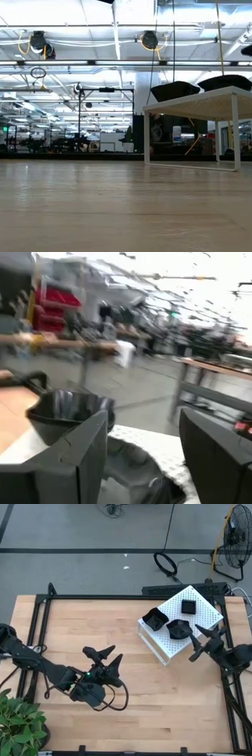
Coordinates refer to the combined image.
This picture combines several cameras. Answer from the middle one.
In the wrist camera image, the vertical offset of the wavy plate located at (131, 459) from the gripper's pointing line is 76 mm down.
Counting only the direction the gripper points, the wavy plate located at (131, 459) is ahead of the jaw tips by 61 mm.
